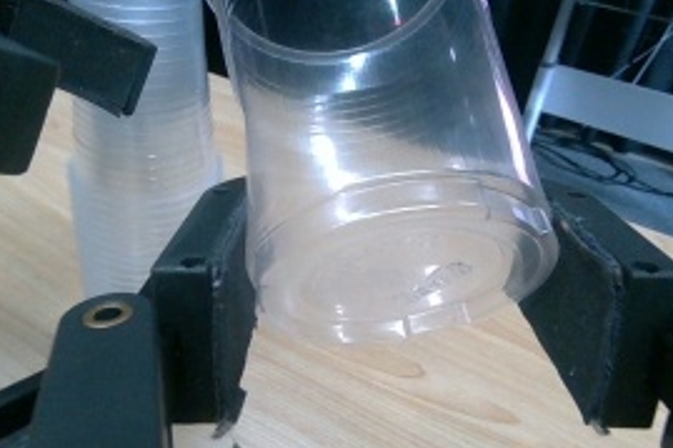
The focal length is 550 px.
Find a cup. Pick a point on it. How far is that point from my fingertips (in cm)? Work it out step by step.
Where the fingertips would meet: pixel (379, 226), depth ≈ 11.2 cm
Cup: pixel (401, 239), depth ≈ 7.2 cm
Ahead = object depth − fingertip depth = 7.2 − 11.2 = -4.0 cm
Right of the fingertips ≈ 0.0 cm
Down from the fingertips ≈ -0.1 cm
Distance = √(ahead² + right² + down²) = √((-4.0)² + 0.0² + (-0.1)²) = 4.0 cm
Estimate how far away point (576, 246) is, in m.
0.079
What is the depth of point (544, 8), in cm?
198.0
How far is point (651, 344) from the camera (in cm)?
7.2
